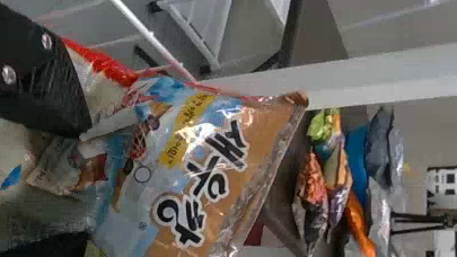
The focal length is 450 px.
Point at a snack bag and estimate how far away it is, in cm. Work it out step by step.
Pixel: (309, 200)
Edges: (292, 205), (327, 205)
Apparent size = 327 − 292 = 35 px
Physical size ≈ 8.5 cm
Distance = focal length × physical size ÷ apparent size = 450 × 8.5 ÷ 35 = 109.3 cm
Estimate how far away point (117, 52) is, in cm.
165.0
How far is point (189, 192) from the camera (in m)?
0.129
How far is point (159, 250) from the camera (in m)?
0.130
